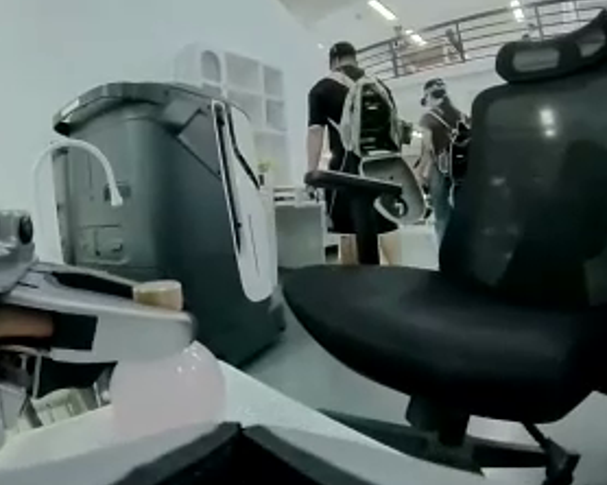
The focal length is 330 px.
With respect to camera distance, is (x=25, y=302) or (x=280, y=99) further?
(x=280, y=99)

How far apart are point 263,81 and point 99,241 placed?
2.29m

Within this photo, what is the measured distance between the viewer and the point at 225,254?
44.16 inches

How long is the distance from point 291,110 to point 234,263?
7.992ft

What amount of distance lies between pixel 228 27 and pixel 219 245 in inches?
96.91

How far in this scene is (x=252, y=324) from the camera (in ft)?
4.11

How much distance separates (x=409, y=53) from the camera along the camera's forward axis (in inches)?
217.62

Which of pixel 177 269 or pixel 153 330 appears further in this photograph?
pixel 177 269

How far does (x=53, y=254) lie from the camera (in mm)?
1025

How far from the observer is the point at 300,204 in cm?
238.0

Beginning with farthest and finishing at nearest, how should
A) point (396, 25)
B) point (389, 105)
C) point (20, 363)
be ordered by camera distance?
point (396, 25) → point (389, 105) → point (20, 363)

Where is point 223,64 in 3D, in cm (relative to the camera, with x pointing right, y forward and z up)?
(-58.8, 242.8, 143.5)

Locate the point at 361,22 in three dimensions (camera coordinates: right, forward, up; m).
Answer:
(1.428, 6.734, 4.811)

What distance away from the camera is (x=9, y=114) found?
2.840 feet

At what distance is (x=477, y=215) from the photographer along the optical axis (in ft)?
2.76

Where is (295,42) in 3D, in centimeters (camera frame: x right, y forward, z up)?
(-1.5, 335.2, 217.1)

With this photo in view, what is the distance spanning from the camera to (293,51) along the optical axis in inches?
130.39

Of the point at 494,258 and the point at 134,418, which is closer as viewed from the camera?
the point at 134,418

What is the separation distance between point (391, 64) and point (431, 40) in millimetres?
807

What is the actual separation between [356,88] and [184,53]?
1.43 m

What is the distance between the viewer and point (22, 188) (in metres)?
0.93

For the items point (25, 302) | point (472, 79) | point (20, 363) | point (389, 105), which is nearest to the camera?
point (25, 302)

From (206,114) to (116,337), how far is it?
1043 mm
